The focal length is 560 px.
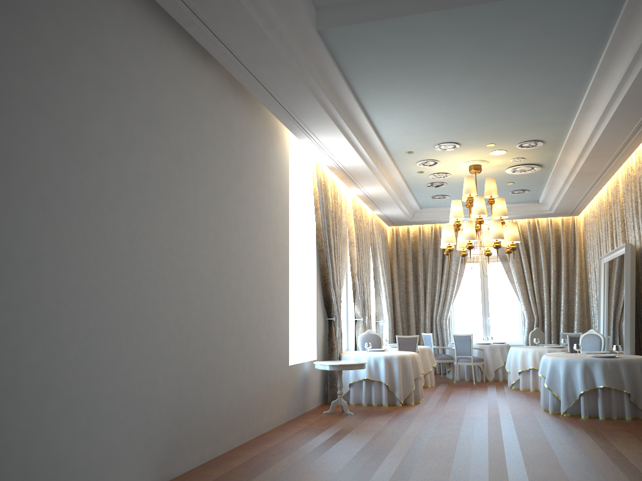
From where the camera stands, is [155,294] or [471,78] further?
[471,78]

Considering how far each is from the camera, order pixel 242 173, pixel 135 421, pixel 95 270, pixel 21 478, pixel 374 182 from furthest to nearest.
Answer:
pixel 374 182, pixel 242 173, pixel 135 421, pixel 95 270, pixel 21 478

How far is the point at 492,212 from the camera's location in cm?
1029

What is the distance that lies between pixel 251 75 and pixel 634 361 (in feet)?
21.7

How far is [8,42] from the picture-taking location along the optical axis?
3.44m

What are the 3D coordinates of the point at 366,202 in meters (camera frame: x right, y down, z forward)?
(1.03, -0.86, 12.58)

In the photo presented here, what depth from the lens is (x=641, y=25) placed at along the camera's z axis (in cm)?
544

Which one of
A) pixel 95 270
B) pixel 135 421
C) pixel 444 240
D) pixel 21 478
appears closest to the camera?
pixel 21 478

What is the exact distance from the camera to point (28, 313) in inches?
137

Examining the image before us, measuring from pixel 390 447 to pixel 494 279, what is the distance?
1629 centimetres

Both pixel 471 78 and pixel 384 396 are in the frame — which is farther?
pixel 384 396

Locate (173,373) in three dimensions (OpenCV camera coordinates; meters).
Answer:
(-1.34, 1.21, 5.05)

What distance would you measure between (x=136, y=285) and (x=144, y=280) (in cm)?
11

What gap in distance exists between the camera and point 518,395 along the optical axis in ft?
34.1

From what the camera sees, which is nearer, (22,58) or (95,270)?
(22,58)

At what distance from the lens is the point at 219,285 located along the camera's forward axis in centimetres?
602

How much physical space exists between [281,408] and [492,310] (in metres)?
15.3

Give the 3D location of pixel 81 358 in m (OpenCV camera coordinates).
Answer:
(-1.69, 0.83, 3.92)

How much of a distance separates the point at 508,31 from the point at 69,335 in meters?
4.98

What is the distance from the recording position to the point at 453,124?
8378 millimetres

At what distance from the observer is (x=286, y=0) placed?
199 inches

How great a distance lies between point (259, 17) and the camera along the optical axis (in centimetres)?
503

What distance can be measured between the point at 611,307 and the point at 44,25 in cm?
1012
